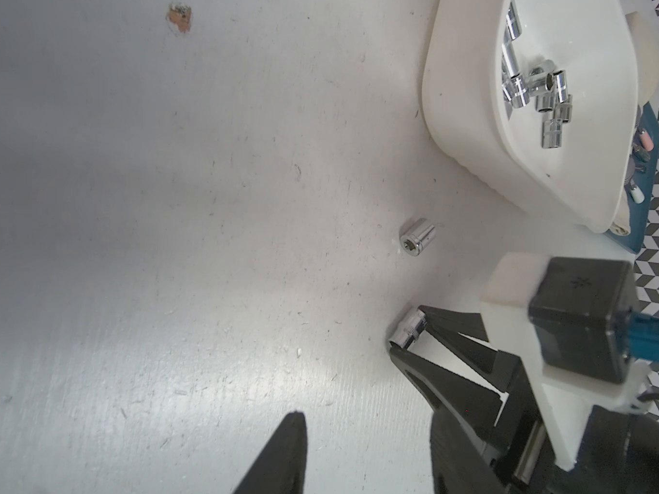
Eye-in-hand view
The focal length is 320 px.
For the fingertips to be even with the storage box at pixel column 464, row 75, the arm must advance 5.7 inches.
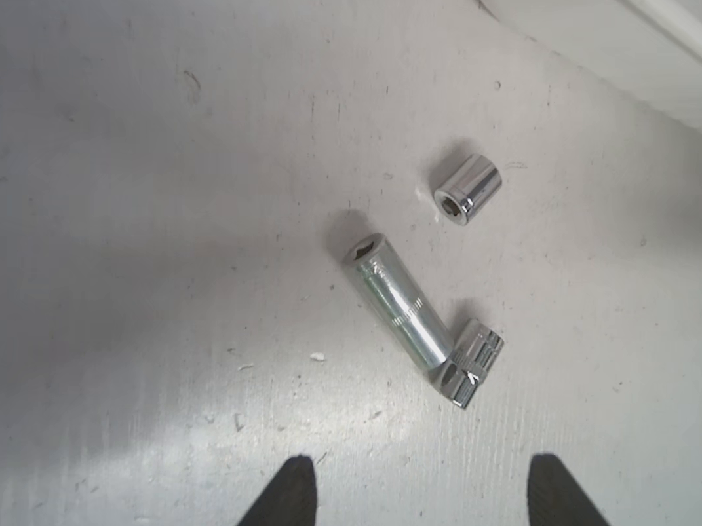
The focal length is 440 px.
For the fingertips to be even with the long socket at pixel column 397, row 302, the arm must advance 2.3 inches.
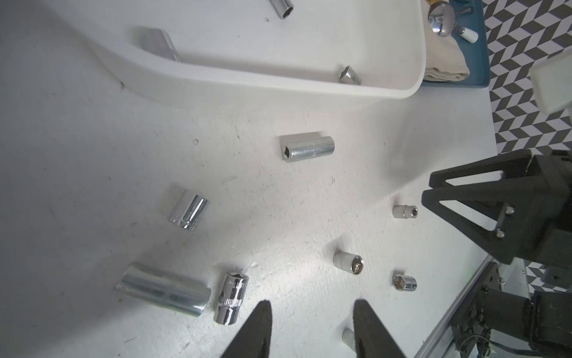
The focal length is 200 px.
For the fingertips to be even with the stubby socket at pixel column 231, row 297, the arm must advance 1.1 inches.
